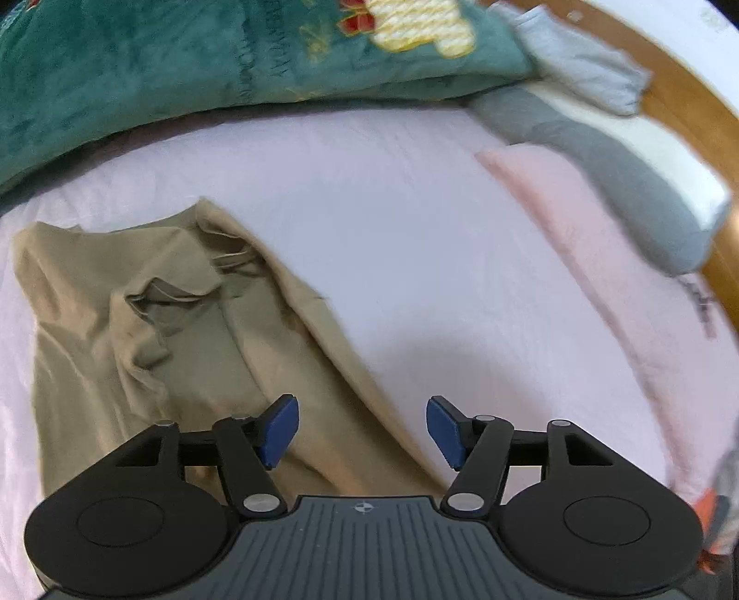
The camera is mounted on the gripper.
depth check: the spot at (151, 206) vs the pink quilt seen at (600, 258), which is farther pink quilt seen at (600, 258)
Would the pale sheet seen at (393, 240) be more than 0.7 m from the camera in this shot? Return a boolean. false
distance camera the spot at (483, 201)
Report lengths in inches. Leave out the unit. 19.7
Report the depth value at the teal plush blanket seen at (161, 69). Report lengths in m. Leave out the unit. 0.248
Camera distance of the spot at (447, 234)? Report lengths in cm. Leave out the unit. 42.4
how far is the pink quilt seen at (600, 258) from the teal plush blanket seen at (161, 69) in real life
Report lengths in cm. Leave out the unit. 64.9
